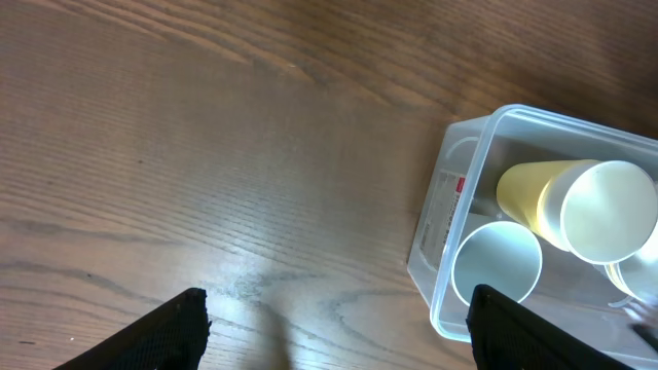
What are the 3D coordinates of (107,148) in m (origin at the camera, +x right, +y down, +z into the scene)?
(-0.205, -0.034, 0.303)

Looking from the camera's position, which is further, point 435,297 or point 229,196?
point 229,196

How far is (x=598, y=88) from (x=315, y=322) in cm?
38.3

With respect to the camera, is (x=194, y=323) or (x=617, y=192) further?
(x=617, y=192)

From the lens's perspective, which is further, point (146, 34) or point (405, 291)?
point (405, 291)

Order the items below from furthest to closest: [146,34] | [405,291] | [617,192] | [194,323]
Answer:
[405,291] → [146,34] → [617,192] → [194,323]

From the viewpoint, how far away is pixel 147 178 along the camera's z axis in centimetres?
31.1

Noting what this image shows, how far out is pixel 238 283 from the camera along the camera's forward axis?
336mm

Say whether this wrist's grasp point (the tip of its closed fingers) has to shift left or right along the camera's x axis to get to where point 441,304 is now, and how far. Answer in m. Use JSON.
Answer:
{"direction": "right", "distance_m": 0.085}

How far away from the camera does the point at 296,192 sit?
328 mm

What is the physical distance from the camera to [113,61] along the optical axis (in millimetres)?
293

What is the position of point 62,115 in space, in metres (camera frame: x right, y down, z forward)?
(-0.241, -0.063, 0.295)

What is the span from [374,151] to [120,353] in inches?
11.33

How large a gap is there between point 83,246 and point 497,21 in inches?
17.81

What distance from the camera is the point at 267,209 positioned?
0.327m

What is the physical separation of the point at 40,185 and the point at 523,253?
1.411 ft

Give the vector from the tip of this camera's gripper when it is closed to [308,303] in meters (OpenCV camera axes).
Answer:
(-0.022, 0.089, 0.252)

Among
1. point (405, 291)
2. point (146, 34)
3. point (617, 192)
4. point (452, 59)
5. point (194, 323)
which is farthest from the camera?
point (405, 291)

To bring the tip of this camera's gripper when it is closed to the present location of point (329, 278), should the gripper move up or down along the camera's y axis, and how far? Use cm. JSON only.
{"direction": "down", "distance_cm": 6.2}

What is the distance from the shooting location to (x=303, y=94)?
31.4 centimetres

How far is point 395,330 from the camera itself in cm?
36.2

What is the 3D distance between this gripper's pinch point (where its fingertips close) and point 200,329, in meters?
0.036

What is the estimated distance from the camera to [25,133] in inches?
11.58

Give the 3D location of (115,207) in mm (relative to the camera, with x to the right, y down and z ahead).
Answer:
(-203, 20, 312)

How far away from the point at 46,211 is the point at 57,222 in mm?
13

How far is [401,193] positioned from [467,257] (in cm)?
8.6

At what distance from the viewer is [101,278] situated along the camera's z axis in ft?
1.052
